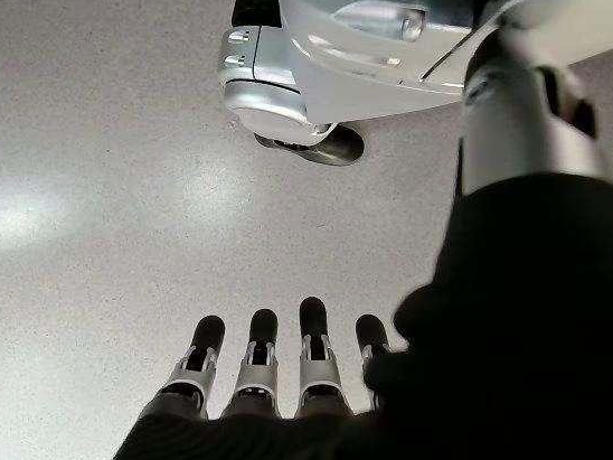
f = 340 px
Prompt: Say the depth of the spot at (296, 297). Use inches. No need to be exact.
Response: 24 in

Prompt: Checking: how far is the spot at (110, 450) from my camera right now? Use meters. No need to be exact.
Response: 0.63 m

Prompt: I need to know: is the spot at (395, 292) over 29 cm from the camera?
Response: yes

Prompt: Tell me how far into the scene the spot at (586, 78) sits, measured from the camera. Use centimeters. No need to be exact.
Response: 58 cm

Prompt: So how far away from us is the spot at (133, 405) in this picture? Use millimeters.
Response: 620 mm

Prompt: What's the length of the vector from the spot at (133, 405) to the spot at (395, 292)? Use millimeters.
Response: 523 mm

